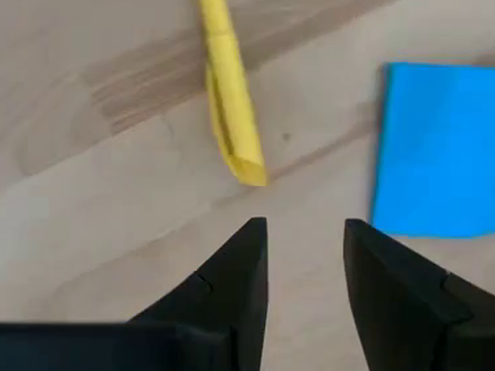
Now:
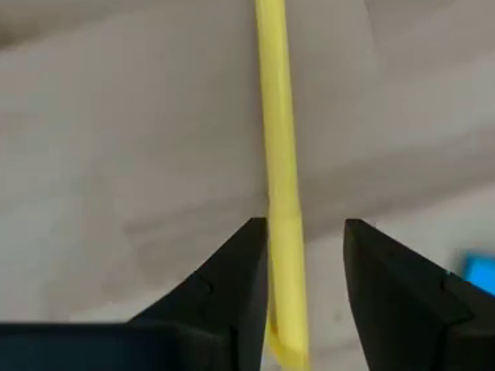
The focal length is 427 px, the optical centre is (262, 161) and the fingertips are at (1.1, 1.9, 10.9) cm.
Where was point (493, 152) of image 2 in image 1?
out of view
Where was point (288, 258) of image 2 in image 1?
[231, 79]
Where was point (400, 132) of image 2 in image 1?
out of view
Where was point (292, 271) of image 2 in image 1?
[236, 90]
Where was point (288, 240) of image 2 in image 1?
[226, 58]
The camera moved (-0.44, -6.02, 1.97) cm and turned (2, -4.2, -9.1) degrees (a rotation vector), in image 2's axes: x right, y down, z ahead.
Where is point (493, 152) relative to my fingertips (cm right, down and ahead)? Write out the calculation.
In image 1: out of view, so can't triangulate
Estimated depth ≈ 15.2 cm
Right of the camera = (x - centre x) × depth / focal length = (493 - 262) × 15.2 / 427 = 8.2 cm
Down from the camera = (y - centre y) × depth / focal length = (152 - 161) × 15.2 / 427 = -0.3 cm
From the fingertips = (right, down, depth) - fingertips = (8.2, -0.3, 15.2) - (1.1, 1.9, 10.9) = (7.1, -2.2, 4.3) cm
Is that point where the fingertips would close? no
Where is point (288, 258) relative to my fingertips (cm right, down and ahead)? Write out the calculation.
In image 1: (231, 79)
Lens distortion: small
Corrected for the turn = (231, 79) rotated by (-2, 4.2, 9.1) degrees = (274, 93)
Parallax in y = 93 - 258 = -165 px
Pixels from centre = 93 - 161 = -68 px
Depth = (focal length × move down - pixels from centre × move ahead) / parallax = (427 × (-6.02) - (-68) × 1.97) / (-165) = (-2570.54 - (-133.96)) / (-165) = -2436.58 / (-165) = 14.8 cm
Right of the camera = (x - centre x) × depth / focal length = (288 - 262) × 14.8 / 427 = 0.9 cm
Down from the camera = (y - centre y) × depth / focal length = (258 - 161) × 14.8 / 427 = 3.4 cm
From the fingertips = (right, down, depth) - fingertips = (0.9, 3.4, 14.8) - (1.1, 1.9, 10.9) = (-0.2, 1.5, 3.9) cm
Is that point where the fingertips would close? no
